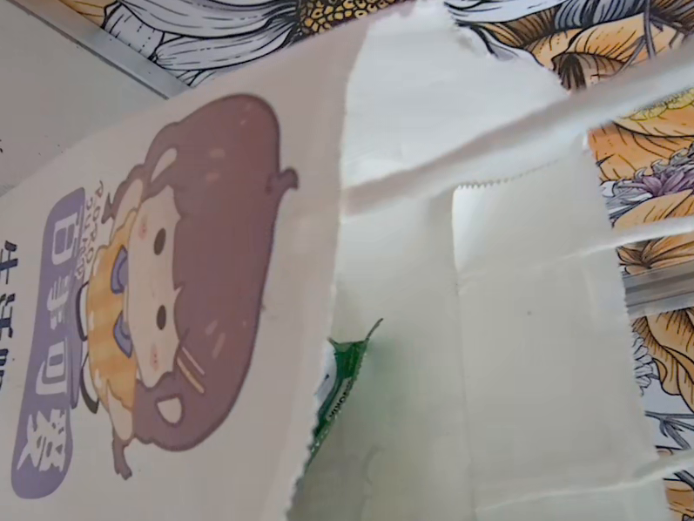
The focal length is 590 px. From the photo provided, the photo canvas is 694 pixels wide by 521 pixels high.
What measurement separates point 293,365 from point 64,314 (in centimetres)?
9.0

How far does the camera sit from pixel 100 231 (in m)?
0.14

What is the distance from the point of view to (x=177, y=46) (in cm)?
45.5

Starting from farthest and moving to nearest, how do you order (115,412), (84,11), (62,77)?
(84,11) → (62,77) → (115,412)

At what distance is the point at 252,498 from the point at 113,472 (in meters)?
0.04

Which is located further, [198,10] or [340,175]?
[198,10]

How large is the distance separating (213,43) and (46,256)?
1.097 ft

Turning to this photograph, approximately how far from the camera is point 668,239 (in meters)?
0.78

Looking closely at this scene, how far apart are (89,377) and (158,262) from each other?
0.108ft

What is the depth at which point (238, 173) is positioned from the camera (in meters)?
0.10

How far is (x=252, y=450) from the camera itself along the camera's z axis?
8.3 cm

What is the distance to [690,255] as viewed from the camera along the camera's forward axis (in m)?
0.81

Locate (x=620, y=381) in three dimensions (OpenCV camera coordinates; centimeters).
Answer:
(7.6, 3.4, 19.0)

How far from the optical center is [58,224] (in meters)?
0.16

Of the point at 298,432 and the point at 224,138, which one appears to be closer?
the point at 298,432

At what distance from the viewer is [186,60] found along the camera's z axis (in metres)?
0.47

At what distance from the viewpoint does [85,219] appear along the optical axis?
15.0cm

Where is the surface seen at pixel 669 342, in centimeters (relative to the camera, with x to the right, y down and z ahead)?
(38.2, 10.0, 83.1)

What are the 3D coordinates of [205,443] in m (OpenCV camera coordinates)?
(-0.023, 0.028, 0.090)

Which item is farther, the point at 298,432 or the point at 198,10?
the point at 198,10

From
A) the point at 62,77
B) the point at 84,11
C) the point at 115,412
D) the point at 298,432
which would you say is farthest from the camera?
the point at 84,11

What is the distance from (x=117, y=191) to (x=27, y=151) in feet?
0.80

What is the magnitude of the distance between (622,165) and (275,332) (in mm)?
612
